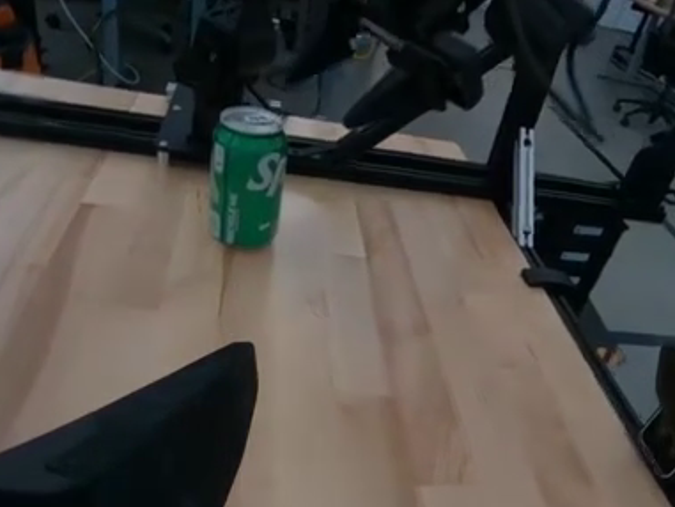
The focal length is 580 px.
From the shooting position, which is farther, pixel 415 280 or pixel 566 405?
pixel 415 280

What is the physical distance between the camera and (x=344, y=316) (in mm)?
517

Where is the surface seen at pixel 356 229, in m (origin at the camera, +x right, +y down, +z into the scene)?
(0.023, -0.026, 0.646)

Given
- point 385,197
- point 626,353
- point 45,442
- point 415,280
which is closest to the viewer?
point 45,442

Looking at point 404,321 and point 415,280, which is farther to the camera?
point 415,280

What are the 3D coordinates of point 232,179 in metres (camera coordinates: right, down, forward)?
(-0.090, -0.065, 0.529)

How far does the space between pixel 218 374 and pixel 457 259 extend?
1.849ft

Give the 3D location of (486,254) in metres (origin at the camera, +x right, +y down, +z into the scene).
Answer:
(0.173, 0.001, 0.650)

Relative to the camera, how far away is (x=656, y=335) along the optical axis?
2057 mm

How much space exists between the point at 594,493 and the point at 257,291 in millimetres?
323

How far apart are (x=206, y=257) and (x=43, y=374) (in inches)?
7.06

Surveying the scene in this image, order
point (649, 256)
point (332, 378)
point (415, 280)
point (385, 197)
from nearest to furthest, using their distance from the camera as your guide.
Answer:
point (332, 378) → point (415, 280) → point (385, 197) → point (649, 256)

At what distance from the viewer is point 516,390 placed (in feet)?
1.54

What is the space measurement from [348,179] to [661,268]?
2333 mm

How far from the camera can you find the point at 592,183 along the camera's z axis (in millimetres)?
835

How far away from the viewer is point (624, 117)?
174.58 inches

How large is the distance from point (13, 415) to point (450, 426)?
0.962ft

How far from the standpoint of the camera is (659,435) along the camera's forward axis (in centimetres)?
41.2

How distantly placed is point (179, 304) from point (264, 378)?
0.349 feet

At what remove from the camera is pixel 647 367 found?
6.220ft

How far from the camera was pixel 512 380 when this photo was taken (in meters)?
0.48

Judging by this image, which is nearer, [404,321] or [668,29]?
[404,321]

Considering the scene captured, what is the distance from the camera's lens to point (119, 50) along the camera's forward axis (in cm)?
312.8
